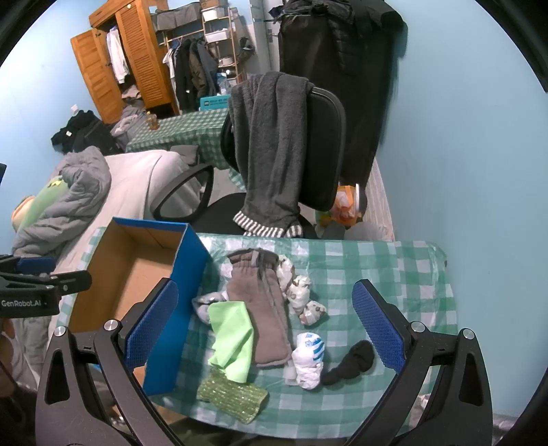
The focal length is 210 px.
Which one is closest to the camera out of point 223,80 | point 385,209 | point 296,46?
point 296,46

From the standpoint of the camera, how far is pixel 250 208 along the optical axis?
2.524 ft

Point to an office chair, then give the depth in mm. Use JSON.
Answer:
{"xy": [308, 154], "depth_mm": 574}

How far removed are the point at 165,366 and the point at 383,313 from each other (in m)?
0.345

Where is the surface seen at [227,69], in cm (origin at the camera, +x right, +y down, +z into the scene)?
(-38.5, -157.8, 174.9)

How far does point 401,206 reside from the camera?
674 millimetres

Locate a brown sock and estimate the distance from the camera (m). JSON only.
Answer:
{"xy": [263, 309], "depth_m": 0.330}

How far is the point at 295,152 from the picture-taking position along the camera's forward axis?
0.581 meters

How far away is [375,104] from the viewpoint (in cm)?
76.2

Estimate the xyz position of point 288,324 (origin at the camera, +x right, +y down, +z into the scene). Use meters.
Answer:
(0.040, 0.178, 0.338)

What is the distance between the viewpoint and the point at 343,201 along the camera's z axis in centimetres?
92.5

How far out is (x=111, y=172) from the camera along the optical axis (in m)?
1.181

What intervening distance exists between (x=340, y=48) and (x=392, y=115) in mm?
353

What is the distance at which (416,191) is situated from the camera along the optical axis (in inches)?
21.69

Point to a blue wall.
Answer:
[462,137]

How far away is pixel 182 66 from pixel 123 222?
206.0cm

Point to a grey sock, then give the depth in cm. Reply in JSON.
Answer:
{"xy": [205, 304], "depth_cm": 34.0}

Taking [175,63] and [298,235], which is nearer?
[298,235]

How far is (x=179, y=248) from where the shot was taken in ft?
1.044

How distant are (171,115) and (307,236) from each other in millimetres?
2280

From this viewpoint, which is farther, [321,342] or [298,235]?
[298,235]

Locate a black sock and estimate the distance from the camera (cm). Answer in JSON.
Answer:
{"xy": [353, 362], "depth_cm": 25.4}

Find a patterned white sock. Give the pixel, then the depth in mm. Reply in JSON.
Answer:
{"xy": [301, 292], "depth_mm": 327}
